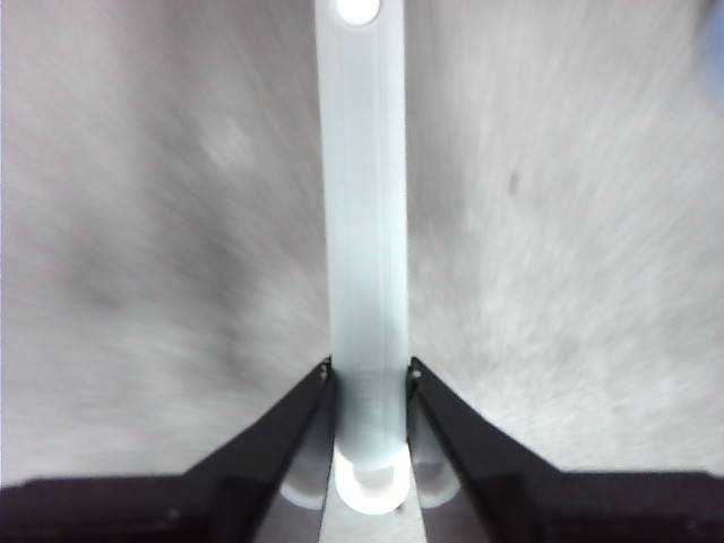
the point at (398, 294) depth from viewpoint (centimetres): 11.4
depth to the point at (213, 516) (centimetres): 5.5
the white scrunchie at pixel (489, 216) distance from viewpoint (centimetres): no white scrunchie visible
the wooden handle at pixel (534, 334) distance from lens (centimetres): wooden handle not found
